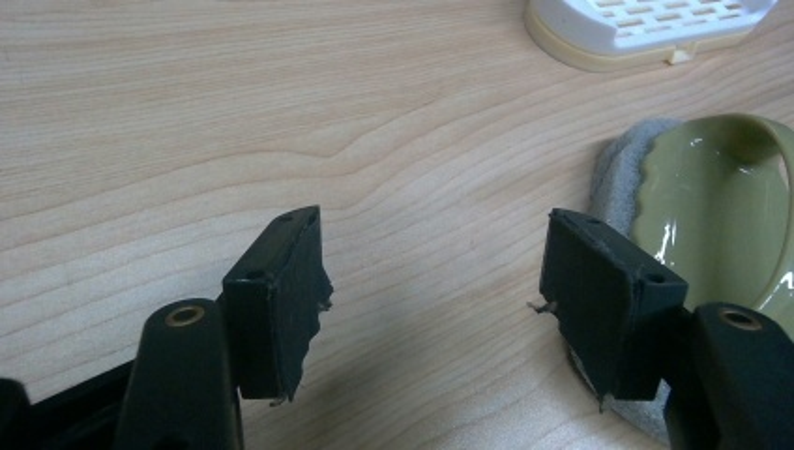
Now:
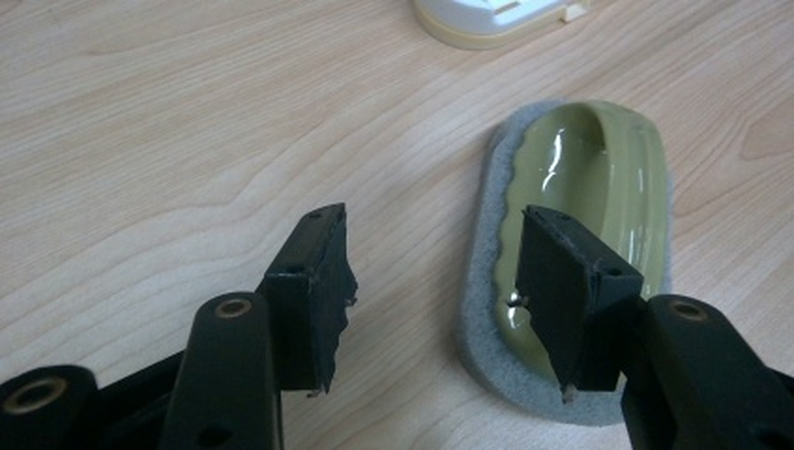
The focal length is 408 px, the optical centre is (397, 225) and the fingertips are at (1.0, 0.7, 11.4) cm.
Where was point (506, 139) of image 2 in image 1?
[632, 145]
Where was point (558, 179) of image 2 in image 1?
[697, 186]
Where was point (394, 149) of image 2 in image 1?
[503, 140]
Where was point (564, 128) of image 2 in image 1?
[701, 139]
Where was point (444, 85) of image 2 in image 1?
[554, 94]
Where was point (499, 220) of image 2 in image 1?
[629, 218]
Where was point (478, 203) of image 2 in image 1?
[597, 204]
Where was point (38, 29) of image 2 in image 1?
out of view
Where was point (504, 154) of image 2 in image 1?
[631, 158]
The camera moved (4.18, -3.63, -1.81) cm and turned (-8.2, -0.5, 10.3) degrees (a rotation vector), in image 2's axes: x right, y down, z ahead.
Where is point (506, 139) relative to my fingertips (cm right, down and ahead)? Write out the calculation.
In image 1: (632, 145)
Lens distortion: small
Without the rotation = (632, 145) rotated by (8.2, 0.5, -10.3) degrees = (624, 38)
Parallax in x = 624 - 506 = 118 px
Pixels from centre = 624 - 397 = 227 px
Depth = (focal length * move right - pixels from centre * move ahead) / parallax = (408 * 4.18 - 227 * (-1.81)) / 118 = (1705.44 - (-410.87)) / 118 = 2116.31 / 118 = 17.9 cm
Right of the camera = (x - centre x) * depth / focal length = (506 - 397) * 17.9 / 408 = 4.8 cm
Down from the camera = (y - centre y) * depth / focal length = (139 - 225) * 17.9 / 408 = -3.8 cm
Offset = (right, down, depth) - fingertips = (4.8, -3.8, 17.9) - (1.0, 0.7, 11.4) = (3.8, -4.5, 6.5) cm
If I closed now, would that point be between the fingertips? no
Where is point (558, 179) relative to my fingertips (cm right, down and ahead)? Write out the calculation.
In image 1: (697, 186)
Lens distortion: small
Without the rotation = (697, 186) rotated by (8.2, 0.5, -10.3) degrees = (695, 69)
Parallax in x = 695 - 558 = 137 px
Pixels from centre = 695 - 397 = 298 px
Depth = (focal length * move right - pixels from centre * move ahead) / parallax = (408 * 4.18 - 298 * (-1.81)) / 137 = (1705.44 - (-539.38)) / 137 = 2244.82 / 137 = 16.4 cm
Right of the camera = (x - centre x) * depth / focal length = (558 - 397) * 16.4 / 408 = 6.5 cm
Down from the camera = (y - centre y) * depth / focal length = (179 - 225) * 16.4 / 408 = -1.8 cm
Offset = (right, down, depth) - fingertips = (6.5, -1.8, 16.4) - (1.0, 0.7, 11.4) = (5.5, -2.5, 5.0) cm
If I closed now, would that point be between the fingertips? no
